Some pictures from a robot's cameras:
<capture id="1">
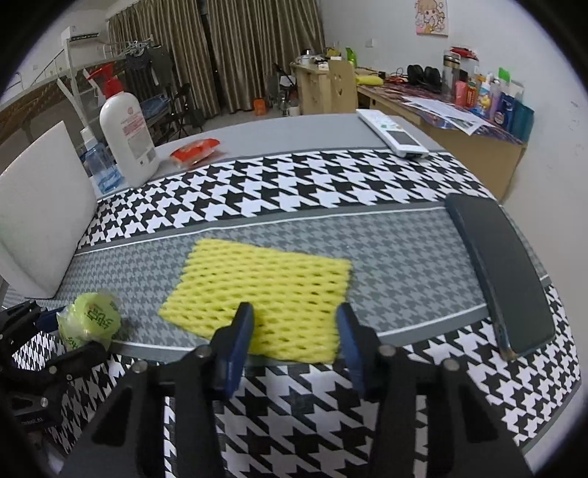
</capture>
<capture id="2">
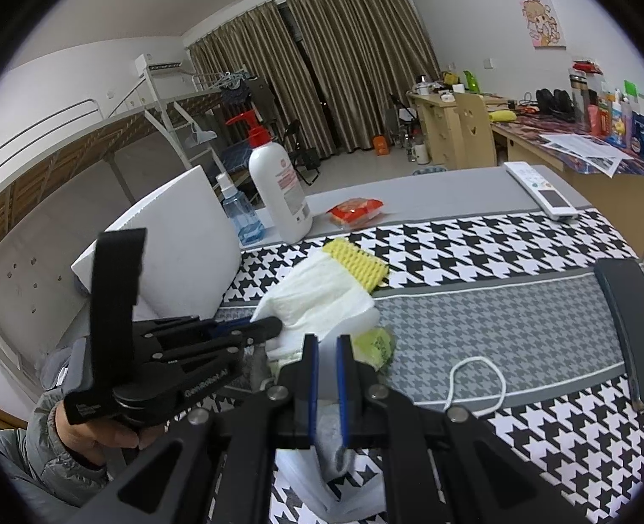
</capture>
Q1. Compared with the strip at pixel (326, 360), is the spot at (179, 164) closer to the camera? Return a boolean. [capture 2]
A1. False

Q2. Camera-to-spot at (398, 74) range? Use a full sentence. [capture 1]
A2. The spot at (398, 74) has a depth from the camera of 108.7cm.

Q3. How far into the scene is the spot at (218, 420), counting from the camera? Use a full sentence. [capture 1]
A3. The spot at (218, 420) is at a depth of 9.2cm.

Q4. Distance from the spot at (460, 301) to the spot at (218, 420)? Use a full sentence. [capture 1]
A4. The 3D distance between the spot at (218, 420) and the spot at (460, 301) comes to 16.9cm.

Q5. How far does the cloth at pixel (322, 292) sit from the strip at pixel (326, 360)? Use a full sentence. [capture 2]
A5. The distance of the strip at pixel (326, 360) from the cloth at pixel (322, 292) is about 6.9cm.

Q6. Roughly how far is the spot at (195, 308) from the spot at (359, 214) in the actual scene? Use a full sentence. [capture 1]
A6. Between the spot at (195, 308) and the spot at (359, 214), the distance is 14.5cm.

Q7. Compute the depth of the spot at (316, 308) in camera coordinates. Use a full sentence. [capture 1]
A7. The distance from the camera to the spot at (316, 308) is 12.2cm.

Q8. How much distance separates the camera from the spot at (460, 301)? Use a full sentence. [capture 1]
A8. The distance from the camera to the spot at (460, 301) is 12.3cm.

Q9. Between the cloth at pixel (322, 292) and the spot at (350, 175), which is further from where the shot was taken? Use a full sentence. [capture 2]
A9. Looking at the spot at (350, 175) and the cloth at pixel (322, 292), the one further back is the spot at (350, 175).

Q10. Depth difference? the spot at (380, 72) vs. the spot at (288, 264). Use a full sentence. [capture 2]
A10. The camera's distance to the spot at (380, 72) is greater than its distance to the spot at (288, 264) by 238.7cm.

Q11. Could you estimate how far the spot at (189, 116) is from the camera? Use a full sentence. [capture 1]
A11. The spot at (189, 116) appears at a camera distance of 249.1cm.

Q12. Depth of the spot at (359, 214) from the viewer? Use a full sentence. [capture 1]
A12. Looking through the camera, the spot at (359, 214) is about 18.3cm away.

